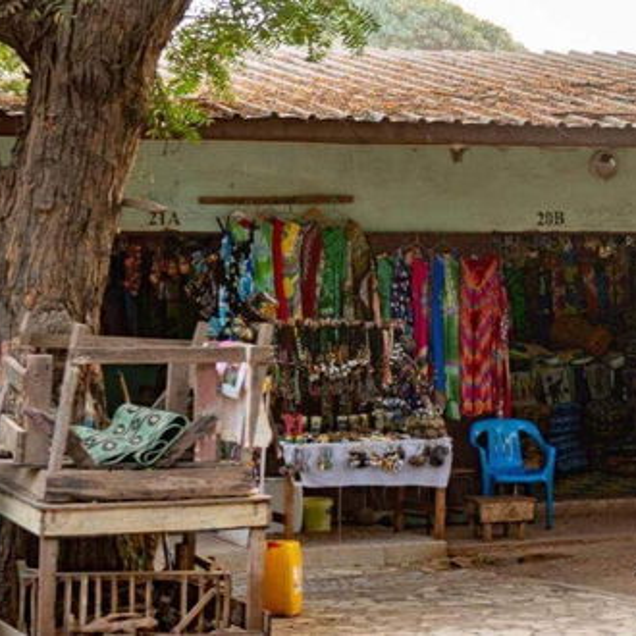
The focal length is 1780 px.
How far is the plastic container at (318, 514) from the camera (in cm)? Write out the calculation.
Opposite edges: (318, 496), (318, 533)
Actual size ≈ 26.7 cm
Size in pixels = 533 - 496 = 37 px
Distance = focal length · actual size / size in pixels = 1780 · 26.7 / 37 = 1284.5 cm
